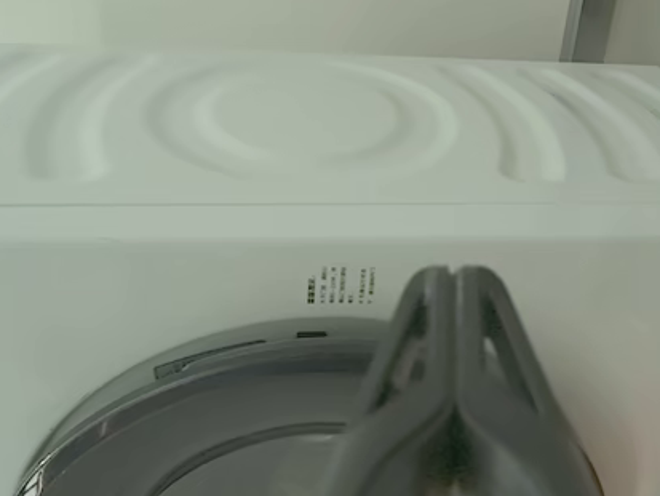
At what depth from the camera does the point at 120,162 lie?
0.499 meters

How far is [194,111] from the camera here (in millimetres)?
558

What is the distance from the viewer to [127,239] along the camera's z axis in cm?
43.5

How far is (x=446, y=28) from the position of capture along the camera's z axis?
956 mm

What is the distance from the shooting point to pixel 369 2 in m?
0.935

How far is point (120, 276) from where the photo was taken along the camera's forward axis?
442 mm

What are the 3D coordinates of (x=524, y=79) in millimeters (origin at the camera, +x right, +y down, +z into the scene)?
(159, -139, 631)

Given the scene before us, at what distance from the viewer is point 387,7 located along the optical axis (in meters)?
0.940

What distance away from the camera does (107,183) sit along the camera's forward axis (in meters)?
0.480

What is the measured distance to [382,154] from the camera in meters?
0.511
